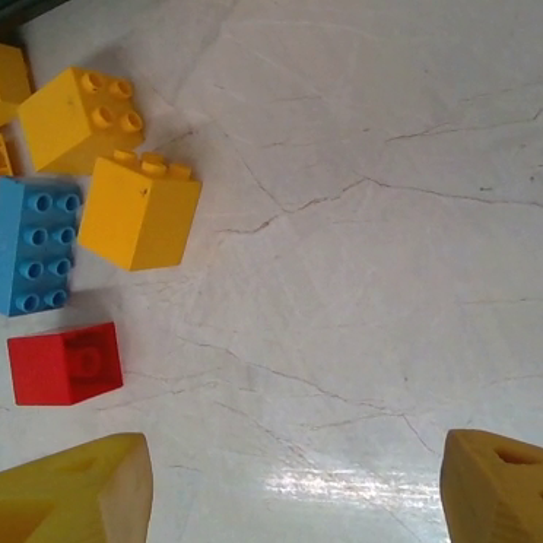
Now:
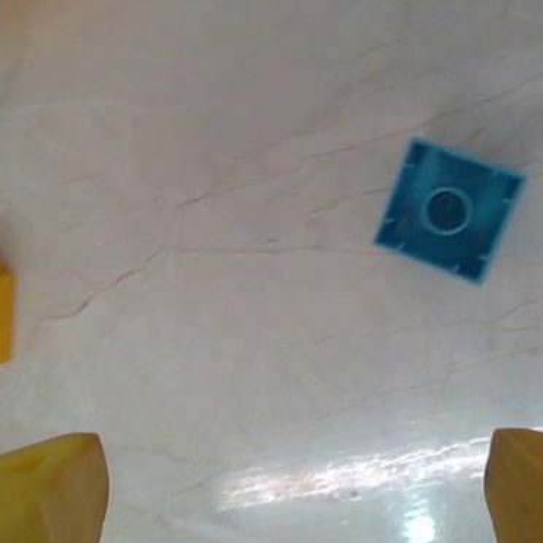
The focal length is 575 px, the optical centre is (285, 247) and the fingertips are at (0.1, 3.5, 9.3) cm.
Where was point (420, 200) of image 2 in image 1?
out of view
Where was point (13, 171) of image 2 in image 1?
[224, 83]
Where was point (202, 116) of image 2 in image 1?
[437, 51]
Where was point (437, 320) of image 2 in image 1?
out of view
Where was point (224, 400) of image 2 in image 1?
[392, 343]
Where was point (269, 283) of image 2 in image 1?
[472, 233]
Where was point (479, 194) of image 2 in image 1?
out of view
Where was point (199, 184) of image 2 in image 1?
[417, 121]
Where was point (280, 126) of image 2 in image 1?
[523, 72]
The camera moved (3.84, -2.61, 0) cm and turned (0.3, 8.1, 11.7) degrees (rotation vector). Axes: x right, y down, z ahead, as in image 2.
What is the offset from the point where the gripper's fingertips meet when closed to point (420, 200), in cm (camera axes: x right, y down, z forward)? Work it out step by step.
Same point in image 1: out of view, so can't triangulate
Depth by eye ≈ 15.8 cm
Right of the camera = (x − centre x) × depth / focal length = (420 − 285) × 15.8 / 575 = 3.7 cm
Down from the camera = (y − centre y) × depth / focal length = (200 − 247) × 15.8 / 575 = -1.3 cm
Offset = (right, down, depth) − fingertips = (3.7, -1.3, 15.8) − (0.1, 3.5, 9.3) = (3.6, -4.8, 6.5) cm
Between the fingers? no
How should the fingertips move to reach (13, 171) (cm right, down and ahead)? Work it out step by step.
Same point in image 1: (224, 83)
Lens distortion: small
Corrected for the turn = (224, 83) rotated by (-0.3, -8.1, -11.7) degrees = (108, 106)
Disparity in x = 108 − 13 = 95 px
Pixels from centre = 108 − 285 = -177 px
Depth = (focal length × move right − pixels from centre × move ahead) / disparity = (575 × 3.84 − (-177) × 0) / 95 = (2208 − 0) / 95 = 2208 / 95 = 23.2 cm
Right of the camera = (x − centre x) × depth / focal length = (13 − 285) × 23.2 / 575 = -11.0 cm
Down from the camera = (y − centre y) × depth / focal length = (171 − 247) × 23.2 / 575 = -3.1 cm
Offset = (right, down, depth) − fingertips = (-11.0, -3.1, 23.2) − (0.1, 3.5, 9.3) = (-11.1, -6.6, 13.9) cm
Between the fingers? no
